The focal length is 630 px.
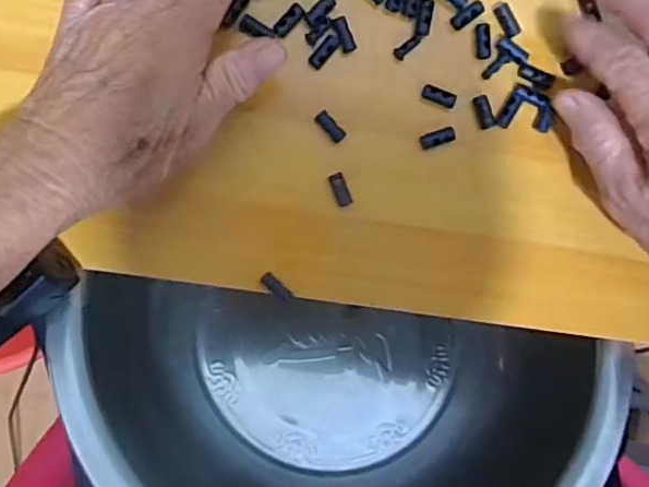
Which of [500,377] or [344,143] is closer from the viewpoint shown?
[344,143]

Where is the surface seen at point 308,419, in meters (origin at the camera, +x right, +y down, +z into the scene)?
(-0.011, 0.122, 0.433)

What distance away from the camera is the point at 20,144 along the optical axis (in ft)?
0.85

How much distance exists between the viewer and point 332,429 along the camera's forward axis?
0.43 m

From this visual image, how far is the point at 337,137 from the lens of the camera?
1.096ft

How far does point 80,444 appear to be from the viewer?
313mm

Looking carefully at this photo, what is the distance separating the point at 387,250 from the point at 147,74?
0.15 metres

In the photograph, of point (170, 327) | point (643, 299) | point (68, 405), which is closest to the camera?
point (68, 405)

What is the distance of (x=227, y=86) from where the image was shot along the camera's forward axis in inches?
11.44

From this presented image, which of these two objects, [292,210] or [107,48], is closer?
[107,48]

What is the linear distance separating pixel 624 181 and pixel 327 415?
0.24m

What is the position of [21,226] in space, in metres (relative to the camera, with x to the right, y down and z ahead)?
(-0.121, -0.007, 0.250)

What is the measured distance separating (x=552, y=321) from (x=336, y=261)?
0.420ft

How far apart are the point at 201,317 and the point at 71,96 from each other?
20.4cm

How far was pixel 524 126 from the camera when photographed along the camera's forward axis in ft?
1.14

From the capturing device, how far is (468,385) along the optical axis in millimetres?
439

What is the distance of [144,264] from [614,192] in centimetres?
24.0

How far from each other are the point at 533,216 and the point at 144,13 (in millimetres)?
228

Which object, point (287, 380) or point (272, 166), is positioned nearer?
point (272, 166)

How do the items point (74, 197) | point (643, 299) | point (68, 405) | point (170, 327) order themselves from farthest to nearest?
point (170, 327)
point (643, 299)
point (68, 405)
point (74, 197)

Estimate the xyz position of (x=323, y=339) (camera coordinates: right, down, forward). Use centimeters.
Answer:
(-0.1, 6.9, 45.3)

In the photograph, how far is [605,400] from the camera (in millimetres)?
367

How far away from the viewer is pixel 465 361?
443mm
